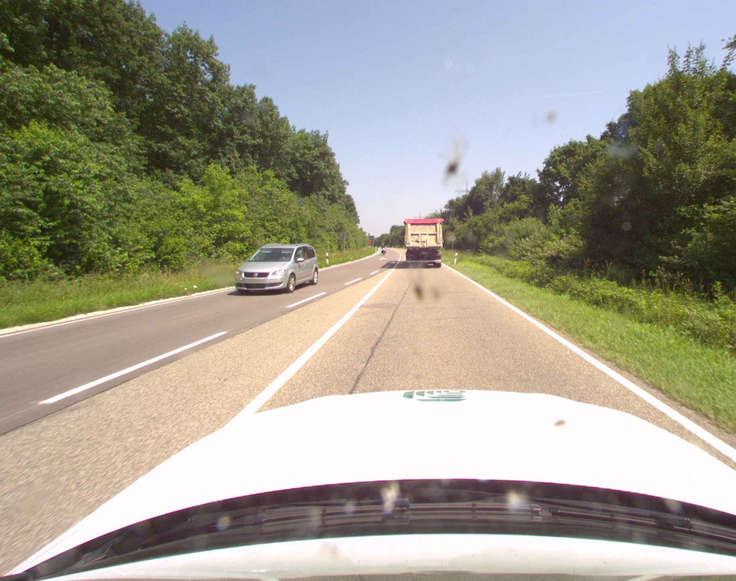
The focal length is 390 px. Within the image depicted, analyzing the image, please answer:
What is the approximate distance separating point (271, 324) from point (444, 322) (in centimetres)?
346

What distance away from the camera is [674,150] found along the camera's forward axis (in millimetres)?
11084

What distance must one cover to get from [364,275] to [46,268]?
12473mm

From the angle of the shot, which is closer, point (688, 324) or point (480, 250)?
point (688, 324)

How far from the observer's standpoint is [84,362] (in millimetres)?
6210

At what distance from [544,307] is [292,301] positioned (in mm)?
6937

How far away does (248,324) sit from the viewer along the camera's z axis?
8321mm

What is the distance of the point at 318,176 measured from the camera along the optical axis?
62138 millimetres

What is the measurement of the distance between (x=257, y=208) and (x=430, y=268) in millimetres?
12270

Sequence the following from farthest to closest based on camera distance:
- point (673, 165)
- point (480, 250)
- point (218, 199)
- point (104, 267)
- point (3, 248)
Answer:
1. point (480, 250)
2. point (218, 199)
3. point (104, 267)
4. point (3, 248)
5. point (673, 165)

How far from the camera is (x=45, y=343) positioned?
761 cm

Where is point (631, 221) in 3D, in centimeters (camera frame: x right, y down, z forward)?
(930, -234, 1223)

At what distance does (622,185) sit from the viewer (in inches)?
518

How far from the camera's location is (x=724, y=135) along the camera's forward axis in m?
10.9

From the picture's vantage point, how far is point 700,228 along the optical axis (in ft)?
31.2

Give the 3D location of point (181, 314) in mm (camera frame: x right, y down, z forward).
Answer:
(-4237, 500, 10070)

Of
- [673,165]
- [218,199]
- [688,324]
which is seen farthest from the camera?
[218,199]

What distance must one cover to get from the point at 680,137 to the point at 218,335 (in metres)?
14.7

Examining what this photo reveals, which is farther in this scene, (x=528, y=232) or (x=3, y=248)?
(x=528, y=232)

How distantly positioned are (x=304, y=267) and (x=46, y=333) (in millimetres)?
7434

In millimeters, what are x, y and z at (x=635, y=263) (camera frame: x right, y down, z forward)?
(9676, -885, 12694)

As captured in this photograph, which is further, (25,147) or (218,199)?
(218,199)

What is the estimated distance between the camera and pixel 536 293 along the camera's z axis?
11.7 m
